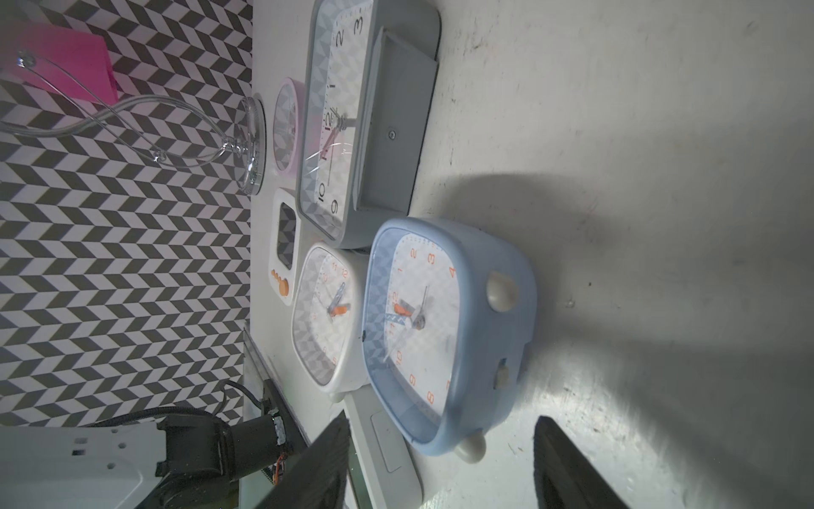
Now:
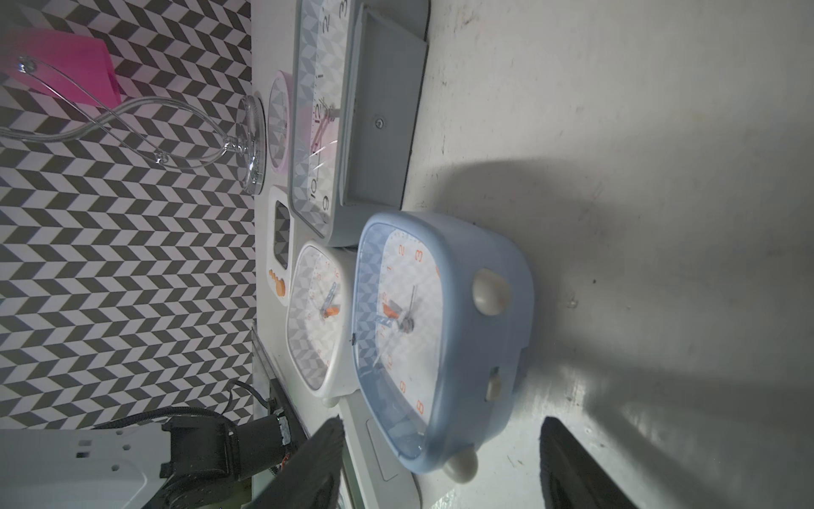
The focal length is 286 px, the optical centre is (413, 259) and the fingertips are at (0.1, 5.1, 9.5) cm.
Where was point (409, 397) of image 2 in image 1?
[419, 389]
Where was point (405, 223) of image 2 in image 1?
[420, 228]
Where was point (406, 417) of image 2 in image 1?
[416, 407]
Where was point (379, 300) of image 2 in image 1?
[388, 300]
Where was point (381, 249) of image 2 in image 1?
[391, 252]
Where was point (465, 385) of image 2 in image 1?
[477, 374]
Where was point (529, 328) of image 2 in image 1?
[532, 325]
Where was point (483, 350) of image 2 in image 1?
[493, 343]
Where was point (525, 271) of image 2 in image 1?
[528, 273]
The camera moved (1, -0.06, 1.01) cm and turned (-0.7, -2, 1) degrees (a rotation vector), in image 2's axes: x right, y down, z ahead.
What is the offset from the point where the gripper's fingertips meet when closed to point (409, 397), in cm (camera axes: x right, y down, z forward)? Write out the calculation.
Match in image 1: (419, 389)
Lens distortion: small
Without the rotation = (419, 389) rotated by (0.7, 2, -1) degrees = (431, 385)
Parallax in x = 431 - 409 = 22 px
Pixels from centre = 431 - 413 = 18 px
Depth = (focal length * move right - pixels from centre * move ahead) / parallax = (286 * 1 - 18 * 1.01) / 22 = (286 - 18.18) / 22 = 267.82 / 22 = 12.2 cm
Right of the camera ≈ -0.2 cm
Down from the camera ≈ 5.5 cm
Offset = (right, down, depth) - fingertips = (-0.2, 5.5, 12.2) - (0.1, 5.1, 9.5) = (-0.3, 0.4, 2.7) cm
Between the fingers? no
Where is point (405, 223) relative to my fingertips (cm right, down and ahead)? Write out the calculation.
Match in image 1: (420, 228)
Lens distortion: small
Without the rotation = (420, 228) rotated by (0.7, 2, -1) degrees = (429, 224)
Parallax in x = 429 - 405 = 24 px
Pixels from centre = 429 - 413 = 16 px
Depth = (focal length * move right - pixels from centre * move ahead) / parallax = (286 * 1 - 16 * 1.01) / 24 = (286 - 16.16) / 24 = 269.84 / 24 = 11.2 cm
Right of the camera = (x - centre x) * depth / focal length = (405 - 413) * 11.2 / 286 = -0.3 cm
Down from the camera = (y - centre y) * depth / focal length = (223 - 259) * 11.2 / 286 = -1.4 cm
Offset = (right, down, depth) - fingertips = (-0.3, -1.4, 11.2) - (0.1, 5.1, 9.5) = (-0.4, -6.5, 1.7) cm
Between the fingers? no
